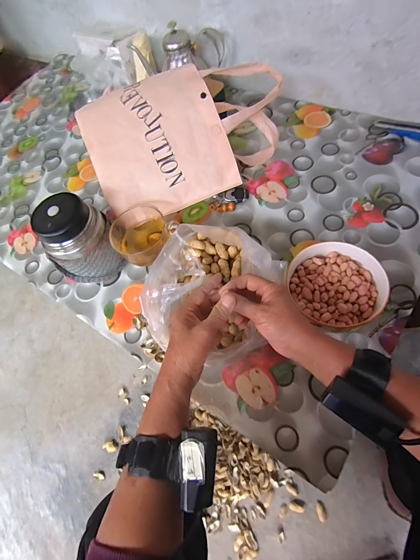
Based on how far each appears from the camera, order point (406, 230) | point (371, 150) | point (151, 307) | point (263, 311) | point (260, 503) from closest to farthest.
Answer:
1. point (263, 311)
2. point (151, 307)
3. point (406, 230)
4. point (371, 150)
5. point (260, 503)

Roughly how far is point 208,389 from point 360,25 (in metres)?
0.68

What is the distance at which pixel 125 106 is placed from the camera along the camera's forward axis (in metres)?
0.55

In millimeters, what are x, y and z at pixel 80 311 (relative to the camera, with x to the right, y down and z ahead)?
(-244, 59, 541)

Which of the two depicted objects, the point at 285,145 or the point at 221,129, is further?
the point at 285,145

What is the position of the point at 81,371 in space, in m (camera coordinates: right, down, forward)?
(-0.406, 0.291, 0.909)

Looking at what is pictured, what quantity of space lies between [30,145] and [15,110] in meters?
0.19

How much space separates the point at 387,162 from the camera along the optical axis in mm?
558

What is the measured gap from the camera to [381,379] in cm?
30.2

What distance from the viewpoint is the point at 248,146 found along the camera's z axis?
650mm

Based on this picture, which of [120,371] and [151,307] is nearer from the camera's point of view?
[151,307]

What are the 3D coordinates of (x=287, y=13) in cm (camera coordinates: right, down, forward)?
(15.0, -51.3, 55.3)

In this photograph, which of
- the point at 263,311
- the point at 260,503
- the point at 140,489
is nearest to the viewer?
the point at 140,489

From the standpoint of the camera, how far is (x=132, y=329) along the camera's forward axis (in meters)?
0.51

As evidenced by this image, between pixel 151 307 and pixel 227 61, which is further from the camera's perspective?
pixel 227 61

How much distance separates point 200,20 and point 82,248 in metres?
0.60

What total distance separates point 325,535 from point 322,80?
994 millimetres

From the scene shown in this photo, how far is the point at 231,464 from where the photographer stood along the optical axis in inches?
27.79

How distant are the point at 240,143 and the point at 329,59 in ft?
0.74

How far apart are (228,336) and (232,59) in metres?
0.65

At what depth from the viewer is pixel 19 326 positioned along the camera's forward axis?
1.03 metres

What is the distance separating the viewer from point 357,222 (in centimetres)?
52.0

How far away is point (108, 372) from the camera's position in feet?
2.93
